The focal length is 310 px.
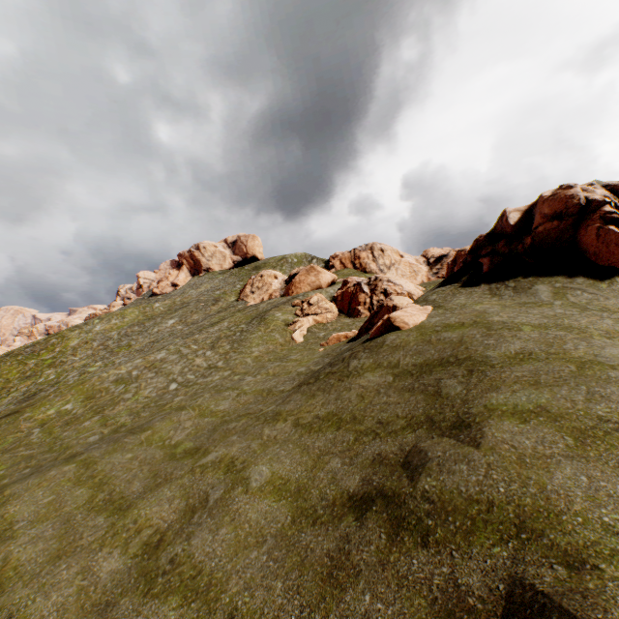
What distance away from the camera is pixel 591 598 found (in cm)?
392

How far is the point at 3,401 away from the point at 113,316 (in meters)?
26.2

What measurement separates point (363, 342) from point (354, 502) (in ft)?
37.1

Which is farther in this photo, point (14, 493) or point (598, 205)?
point (598, 205)

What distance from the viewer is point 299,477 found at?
10078 mm

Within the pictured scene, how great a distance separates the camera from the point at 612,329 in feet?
37.9

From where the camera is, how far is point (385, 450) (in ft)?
31.0

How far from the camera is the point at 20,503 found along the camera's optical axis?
13.0 metres

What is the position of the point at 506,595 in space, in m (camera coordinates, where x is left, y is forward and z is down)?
(-2.93, 4.61, 4.26)

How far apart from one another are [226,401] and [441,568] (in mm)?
16662

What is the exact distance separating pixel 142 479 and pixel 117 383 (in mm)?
21515

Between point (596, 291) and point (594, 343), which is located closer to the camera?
point (594, 343)

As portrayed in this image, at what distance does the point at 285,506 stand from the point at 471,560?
5.28 meters

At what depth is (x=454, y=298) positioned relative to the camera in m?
19.4

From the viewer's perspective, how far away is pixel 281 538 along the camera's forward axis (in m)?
7.97

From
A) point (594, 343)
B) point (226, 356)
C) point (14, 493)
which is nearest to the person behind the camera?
point (594, 343)

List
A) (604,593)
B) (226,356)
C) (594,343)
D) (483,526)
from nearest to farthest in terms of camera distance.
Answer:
1. (604,593)
2. (483,526)
3. (594,343)
4. (226,356)

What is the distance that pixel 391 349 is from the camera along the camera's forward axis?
1529 cm

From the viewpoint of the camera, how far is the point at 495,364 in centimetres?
1081

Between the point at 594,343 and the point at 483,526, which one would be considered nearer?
the point at 483,526

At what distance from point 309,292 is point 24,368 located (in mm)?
46435

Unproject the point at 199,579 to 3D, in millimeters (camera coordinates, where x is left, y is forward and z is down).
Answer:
(2691, 7586, 6626)

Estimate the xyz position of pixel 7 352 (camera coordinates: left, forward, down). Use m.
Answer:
(53.16, 54.44, 7.57)
